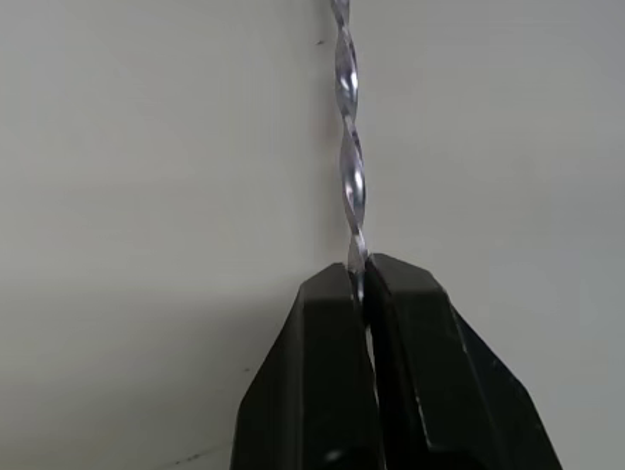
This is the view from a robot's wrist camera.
1. How far does the point at (371, 272) sit from the point at (429, 336)? [millimeters] No need to be exact. Format: JSON
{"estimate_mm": 24}
2. the camera and the point at (371, 272) less than 120 millimeters apart? Format: JSON
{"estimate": true}
3. Along the viewing direction, how far away is the point at (317, 68)? [millimeters] No need to be exact. Format: JSON
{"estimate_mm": 119}
